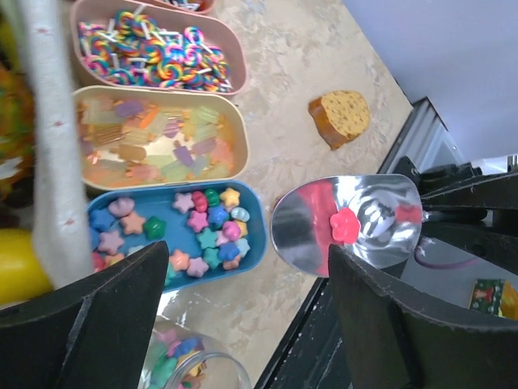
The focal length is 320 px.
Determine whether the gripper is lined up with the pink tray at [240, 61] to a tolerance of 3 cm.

no

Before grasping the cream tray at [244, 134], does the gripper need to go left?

yes

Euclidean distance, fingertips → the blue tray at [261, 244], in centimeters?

~22.3 cm

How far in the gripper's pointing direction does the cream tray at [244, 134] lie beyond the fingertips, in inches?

~8.9 in

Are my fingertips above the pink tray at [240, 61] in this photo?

no

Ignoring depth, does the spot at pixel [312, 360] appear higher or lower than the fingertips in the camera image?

lower

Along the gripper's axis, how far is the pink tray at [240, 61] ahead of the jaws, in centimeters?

~31.7 cm

